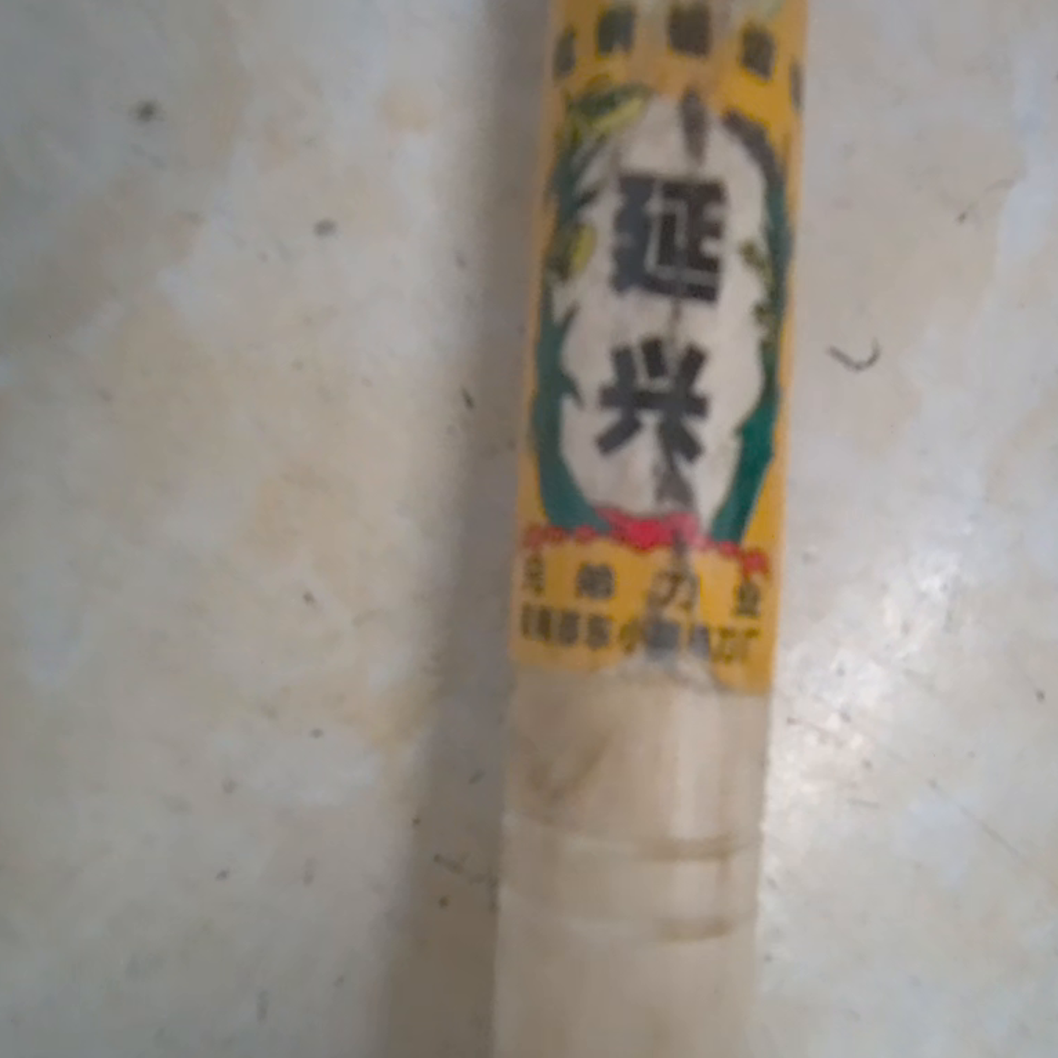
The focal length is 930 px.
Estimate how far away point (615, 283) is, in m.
0.07
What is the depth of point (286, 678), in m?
0.08
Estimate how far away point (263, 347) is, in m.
0.08
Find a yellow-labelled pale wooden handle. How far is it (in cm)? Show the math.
Location: (652, 455)
Opposite edges: (512, 590), (778, 602)
Apparent size = √((778 - 512)² + (602 - 590)²) = 266 px
Actual size ≈ 2.2 cm
Distance = focal length × actual size / apparent size = 930 × 2.2 / 266 = 7.7 cm
